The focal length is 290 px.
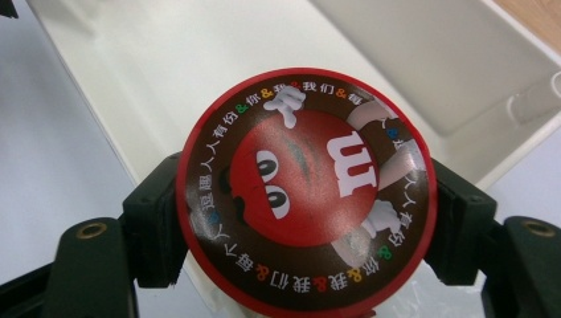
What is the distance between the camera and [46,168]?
0.665 feet

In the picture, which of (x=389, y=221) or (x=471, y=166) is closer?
(x=389, y=221)

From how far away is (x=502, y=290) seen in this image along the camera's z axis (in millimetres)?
61

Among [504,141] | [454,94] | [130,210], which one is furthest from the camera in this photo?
[454,94]

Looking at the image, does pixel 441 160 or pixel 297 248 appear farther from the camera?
pixel 441 160

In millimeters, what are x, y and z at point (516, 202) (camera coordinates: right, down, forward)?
(162, 30, 196)

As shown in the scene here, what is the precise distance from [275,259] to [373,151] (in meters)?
0.037

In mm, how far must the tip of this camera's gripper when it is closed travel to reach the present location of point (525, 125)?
122

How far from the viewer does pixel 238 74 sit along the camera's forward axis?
22.6 centimetres

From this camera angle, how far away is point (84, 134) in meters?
0.212

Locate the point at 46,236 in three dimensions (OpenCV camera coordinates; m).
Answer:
(-0.153, 0.051, 0.187)

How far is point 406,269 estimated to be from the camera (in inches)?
2.71

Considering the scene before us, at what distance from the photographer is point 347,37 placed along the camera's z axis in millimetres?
236

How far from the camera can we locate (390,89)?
0.222 m

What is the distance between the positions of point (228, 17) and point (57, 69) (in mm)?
144

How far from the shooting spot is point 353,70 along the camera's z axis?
22.7 cm

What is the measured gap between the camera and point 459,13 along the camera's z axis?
16.0 centimetres

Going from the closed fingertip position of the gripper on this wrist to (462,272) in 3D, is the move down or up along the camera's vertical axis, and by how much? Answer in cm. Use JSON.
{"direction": "down", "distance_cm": 2.2}

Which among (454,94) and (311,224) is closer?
(311,224)

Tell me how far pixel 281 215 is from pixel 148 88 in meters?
0.193

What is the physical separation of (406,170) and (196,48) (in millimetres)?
210

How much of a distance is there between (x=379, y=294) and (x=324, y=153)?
3.6cm

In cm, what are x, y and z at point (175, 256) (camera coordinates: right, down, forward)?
(-2.7, 2.5, 7.5)

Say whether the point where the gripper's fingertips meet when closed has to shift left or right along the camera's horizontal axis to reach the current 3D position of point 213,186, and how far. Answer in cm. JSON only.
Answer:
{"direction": "left", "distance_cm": 2.6}

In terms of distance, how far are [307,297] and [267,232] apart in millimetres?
17

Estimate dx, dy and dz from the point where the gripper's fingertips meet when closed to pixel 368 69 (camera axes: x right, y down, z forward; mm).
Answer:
(61, -77, 115)

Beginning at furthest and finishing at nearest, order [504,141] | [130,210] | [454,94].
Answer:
[454,94], [504,141], [130,210]
